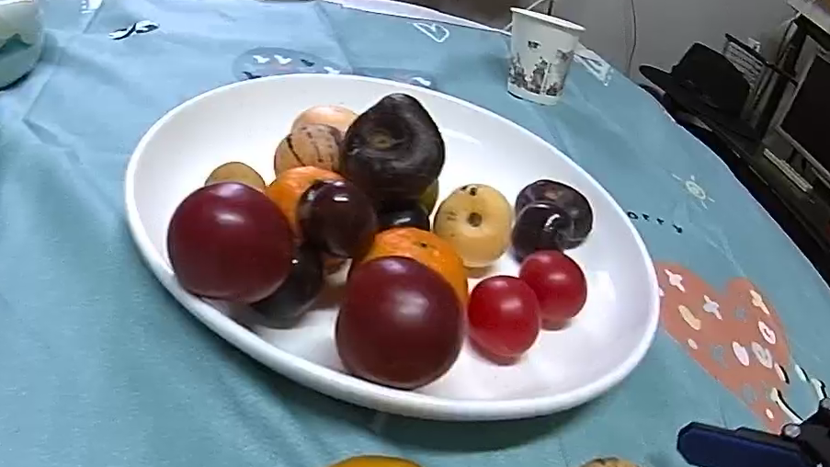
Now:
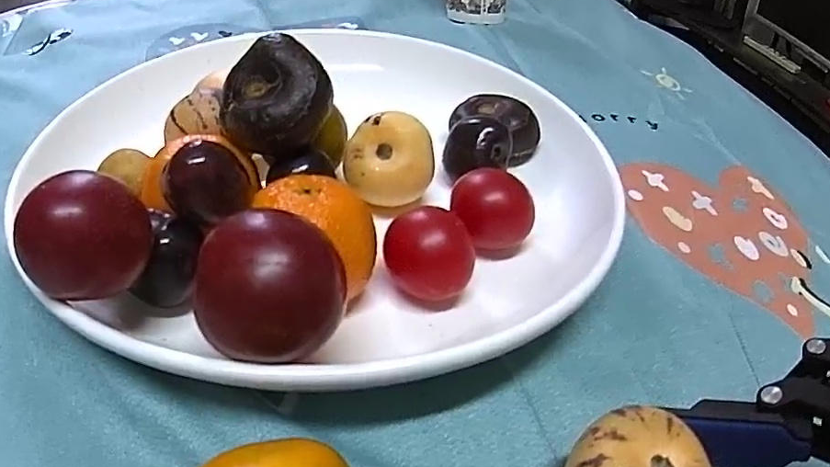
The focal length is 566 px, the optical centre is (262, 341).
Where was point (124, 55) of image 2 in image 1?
[212, 63]
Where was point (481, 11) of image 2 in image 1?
[540, 91]
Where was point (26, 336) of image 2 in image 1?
[133, 322]
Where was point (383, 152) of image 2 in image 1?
[474, 219]
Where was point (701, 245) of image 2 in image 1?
[706, 344]
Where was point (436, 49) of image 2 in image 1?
[509, 127]
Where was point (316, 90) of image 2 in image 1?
[436, 156]
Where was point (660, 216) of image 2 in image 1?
[676, 313]
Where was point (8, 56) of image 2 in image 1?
[90, 35]
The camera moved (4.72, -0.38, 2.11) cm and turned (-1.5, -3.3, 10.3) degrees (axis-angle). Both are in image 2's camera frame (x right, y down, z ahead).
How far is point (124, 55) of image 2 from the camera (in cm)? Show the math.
In image 1: (212, 63)
Lens distortion: too large to triangulate
Depth: about 37.4 cm
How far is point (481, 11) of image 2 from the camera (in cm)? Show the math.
In image 1: (540, 91)
Lens distortion: too large to triangulate
Depth: about 39.9 cm
